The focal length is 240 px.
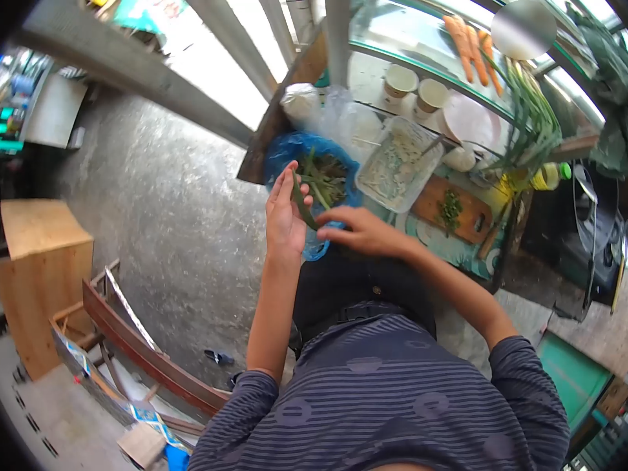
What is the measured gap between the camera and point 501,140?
47.3 cm

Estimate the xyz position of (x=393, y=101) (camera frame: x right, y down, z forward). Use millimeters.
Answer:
(187, -322, 491)

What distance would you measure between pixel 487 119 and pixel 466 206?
0.347 meters

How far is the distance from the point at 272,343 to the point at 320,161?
364 millimetres

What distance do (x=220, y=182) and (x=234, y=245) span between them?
0.413 metres

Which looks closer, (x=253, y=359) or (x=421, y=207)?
(x=253, y=359)

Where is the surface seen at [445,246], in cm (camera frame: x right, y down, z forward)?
(34.3, 3.1, 56.5)

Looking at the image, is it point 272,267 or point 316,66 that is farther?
point 316,66

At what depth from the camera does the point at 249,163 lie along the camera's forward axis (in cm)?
43.2

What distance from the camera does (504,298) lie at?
142.9cm

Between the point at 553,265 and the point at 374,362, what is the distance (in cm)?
81.2

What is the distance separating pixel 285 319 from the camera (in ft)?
1.115

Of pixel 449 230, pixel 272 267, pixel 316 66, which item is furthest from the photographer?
pixel 449 230

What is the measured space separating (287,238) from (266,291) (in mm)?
81

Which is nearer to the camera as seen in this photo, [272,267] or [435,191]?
[272,267]

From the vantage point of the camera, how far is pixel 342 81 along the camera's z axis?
43.4cm

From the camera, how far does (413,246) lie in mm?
306

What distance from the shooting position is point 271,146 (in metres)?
0.468

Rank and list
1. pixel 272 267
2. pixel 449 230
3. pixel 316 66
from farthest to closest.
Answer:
pixel 449 230 > pixel 316 66 > pixel 272 267

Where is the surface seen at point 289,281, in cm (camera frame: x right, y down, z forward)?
(-3.4, 6.4, 33.0)

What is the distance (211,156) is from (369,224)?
145.9cm

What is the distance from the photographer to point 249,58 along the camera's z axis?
1.048 feet

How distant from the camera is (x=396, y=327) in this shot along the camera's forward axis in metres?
0.309
